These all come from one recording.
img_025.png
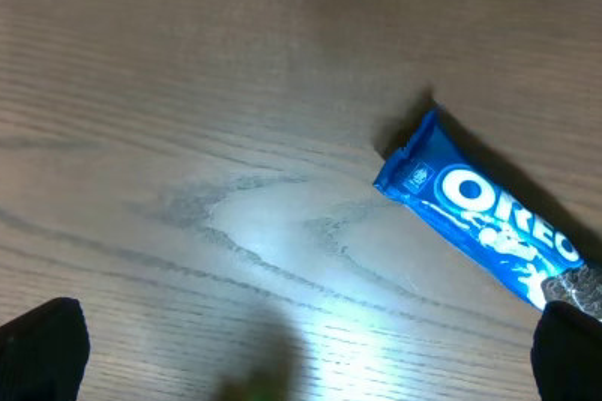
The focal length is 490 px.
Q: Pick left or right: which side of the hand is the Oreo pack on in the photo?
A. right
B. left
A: A
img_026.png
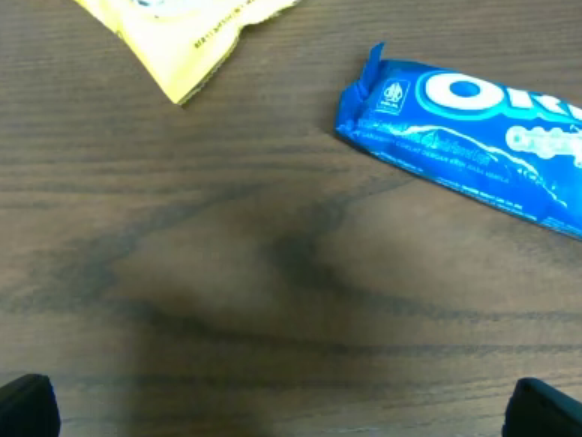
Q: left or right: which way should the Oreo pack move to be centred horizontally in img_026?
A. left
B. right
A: A
